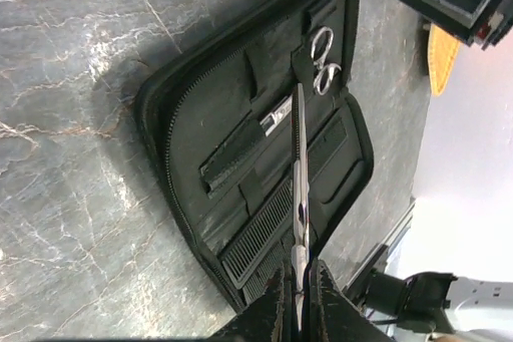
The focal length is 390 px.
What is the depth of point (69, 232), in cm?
16.6
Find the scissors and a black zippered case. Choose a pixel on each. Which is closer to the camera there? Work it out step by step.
Scissors: at (325, 35), depth ≈ 29.2 cm
Black zippered case: at (224, 173), depth ≈ 23.3 cm
Compare the depths: 23.3 < 29.2
Answer: black zippered case
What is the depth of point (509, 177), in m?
0.76
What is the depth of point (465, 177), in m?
0.80
